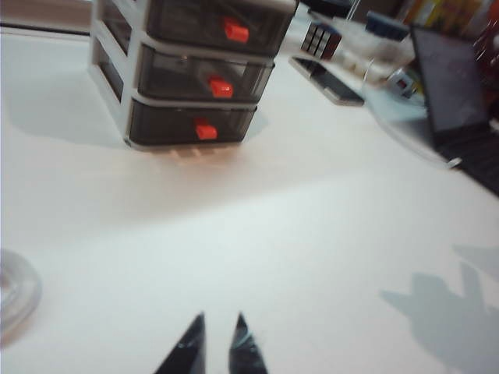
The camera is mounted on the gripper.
Question: The red-orange handle seen at (221,87) — how much sideways and how much up or down to line up? Use a full sentence.
Answer: The planar move that aligns the end effector with the red-orange handle seen at (221,87) is 1.0 in left and 0.2 in up.

Question: Distance from the jaw tips to the red-orange handle seen at (221,87) along the approach axis? Use a full sentence.
Answer: Looking down the gripper's axis, the fingertips are behind the red-orange handle seen at (221,87) by 9.9 in.

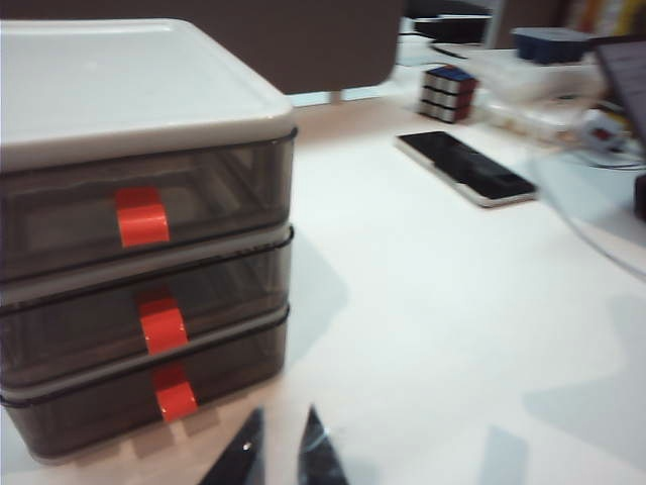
Question: Distance from the jaw tips to the flat dark phone seen at (464,167) along the approach axis? Use a full sentence.
Answer: Looking down the gripper's axis, the fingertips are behind the flat dark phone seen at (464,167) by 16.2 in.

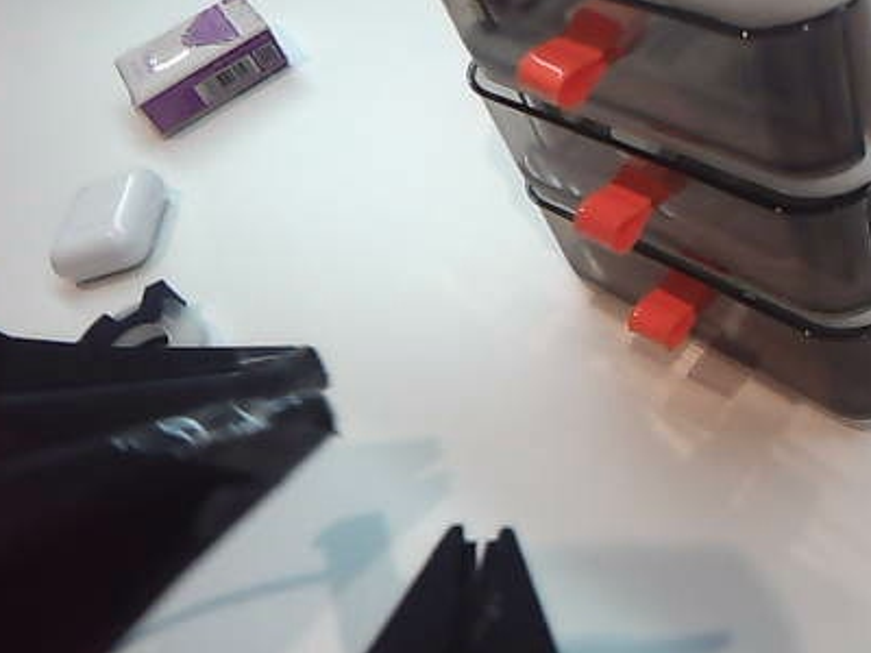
Question: Distance from the jaw tips to the tape seen at (146,312) along the approach axis? Use a full sentence.
Answer: Looking down the gripper's axis, the fingertips are behind the tape seen at (146,312) by 9.4 in.

